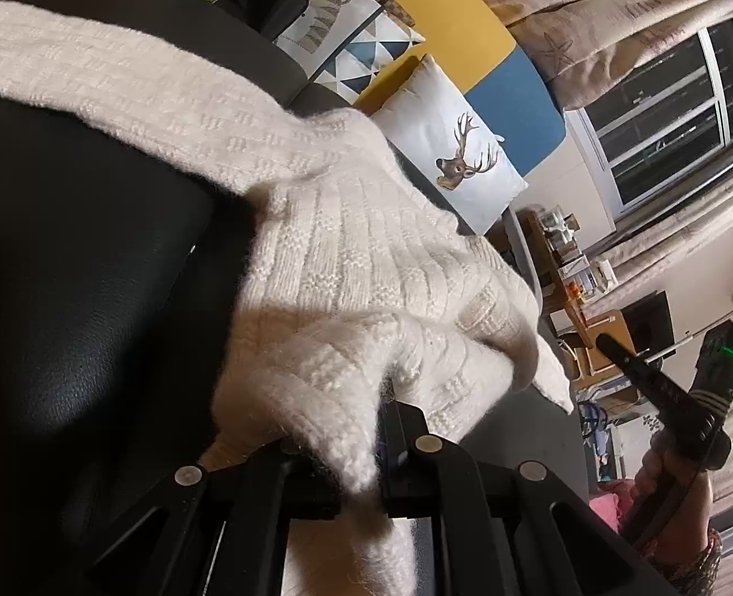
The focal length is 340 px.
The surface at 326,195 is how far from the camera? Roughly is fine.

Around 18 cm.

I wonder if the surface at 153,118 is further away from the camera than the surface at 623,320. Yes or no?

No

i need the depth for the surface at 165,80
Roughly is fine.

16 cm or so.

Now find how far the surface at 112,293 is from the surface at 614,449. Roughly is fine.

The distance is about 304 cm.

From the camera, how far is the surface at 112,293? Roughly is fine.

About 12 cm.

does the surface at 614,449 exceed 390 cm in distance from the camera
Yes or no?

No

